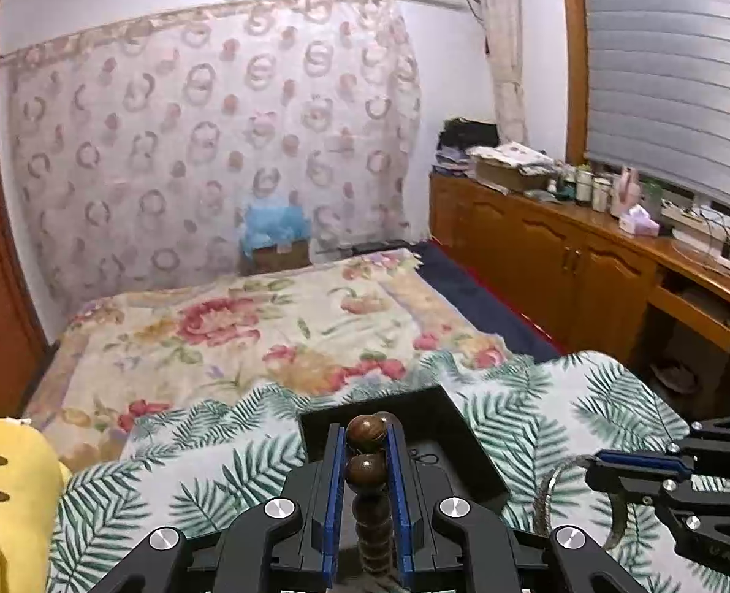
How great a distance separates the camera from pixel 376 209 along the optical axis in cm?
219.7

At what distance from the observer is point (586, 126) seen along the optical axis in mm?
1607

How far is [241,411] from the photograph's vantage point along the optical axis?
2.303 ft

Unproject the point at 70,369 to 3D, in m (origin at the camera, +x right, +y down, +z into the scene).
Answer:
(-0.823, 0.174, 0.800)

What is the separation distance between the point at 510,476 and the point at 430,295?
3.152ft

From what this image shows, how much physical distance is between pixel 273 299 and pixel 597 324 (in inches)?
48.61

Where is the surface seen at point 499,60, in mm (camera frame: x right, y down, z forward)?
(766, -1406, 1795)

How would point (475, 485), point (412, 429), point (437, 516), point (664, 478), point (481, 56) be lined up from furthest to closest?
point (481, 56) > point (412, 429) > point (475, 485) > point (664, 478) > point (437, 516)

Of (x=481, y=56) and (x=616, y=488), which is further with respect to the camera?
(x=481, y=56)

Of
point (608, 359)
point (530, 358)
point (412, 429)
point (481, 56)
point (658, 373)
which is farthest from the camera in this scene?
point (481, 56)

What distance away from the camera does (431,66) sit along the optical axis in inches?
77.36

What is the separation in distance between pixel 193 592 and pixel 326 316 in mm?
1080

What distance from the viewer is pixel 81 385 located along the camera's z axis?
2.443 ft

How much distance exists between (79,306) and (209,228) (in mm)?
910

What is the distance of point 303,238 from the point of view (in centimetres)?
199.8

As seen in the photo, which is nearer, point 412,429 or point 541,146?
point 412,429

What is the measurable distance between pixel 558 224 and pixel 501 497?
1492mm

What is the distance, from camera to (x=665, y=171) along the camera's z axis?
1249 millimetres

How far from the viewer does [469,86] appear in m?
2.074

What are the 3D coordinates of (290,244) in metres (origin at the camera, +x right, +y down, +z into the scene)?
(-0.382, -0.271, 1.921)

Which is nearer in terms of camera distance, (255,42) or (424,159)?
(255,42)

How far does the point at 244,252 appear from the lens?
6.570 feet

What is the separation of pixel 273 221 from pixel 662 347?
199.9 centimetres
